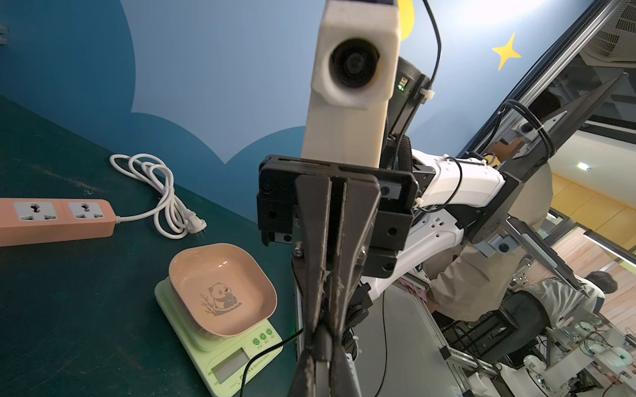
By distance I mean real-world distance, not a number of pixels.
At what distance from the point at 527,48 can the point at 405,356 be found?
732 mm

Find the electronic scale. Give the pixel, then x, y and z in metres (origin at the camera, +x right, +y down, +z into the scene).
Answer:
(224, 359), at (-0.124, 0.201, 0.314)

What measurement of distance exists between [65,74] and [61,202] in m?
0.299

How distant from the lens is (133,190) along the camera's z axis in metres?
0.466

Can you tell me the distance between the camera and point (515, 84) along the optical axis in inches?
23.63

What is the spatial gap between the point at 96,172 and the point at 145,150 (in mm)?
118

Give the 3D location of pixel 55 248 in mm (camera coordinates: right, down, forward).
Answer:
(-341, 60, 316)

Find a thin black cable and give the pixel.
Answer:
[267,348]

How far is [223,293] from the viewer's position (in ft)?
1.200

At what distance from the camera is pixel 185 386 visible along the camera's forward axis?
28.3 cm

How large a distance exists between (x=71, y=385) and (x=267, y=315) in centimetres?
20.6

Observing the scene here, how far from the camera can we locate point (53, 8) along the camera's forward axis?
17.49 inches

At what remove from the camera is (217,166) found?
0.590 meters

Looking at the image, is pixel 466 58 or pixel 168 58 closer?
pixel 168 58

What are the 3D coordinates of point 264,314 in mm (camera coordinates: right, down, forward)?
(-81, 164, 359)

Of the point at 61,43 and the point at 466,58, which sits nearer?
the point at 61,43

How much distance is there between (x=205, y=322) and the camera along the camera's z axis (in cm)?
31.9

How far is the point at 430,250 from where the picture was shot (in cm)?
42.1

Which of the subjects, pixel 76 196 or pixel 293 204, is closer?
pixel 293 204

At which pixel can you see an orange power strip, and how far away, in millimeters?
(44, 218), 306 millimeters
